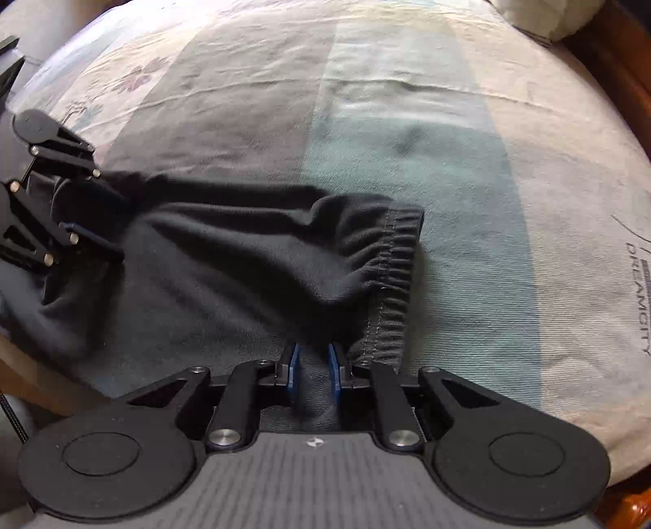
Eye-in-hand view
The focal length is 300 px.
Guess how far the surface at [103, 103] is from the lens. roughly 32.6 cm
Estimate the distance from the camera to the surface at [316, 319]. roughly 15.9 cm
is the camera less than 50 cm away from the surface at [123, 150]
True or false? true
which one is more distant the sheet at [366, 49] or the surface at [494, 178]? the sheet at [366, 49]
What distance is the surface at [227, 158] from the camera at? roughly 23.4 cm
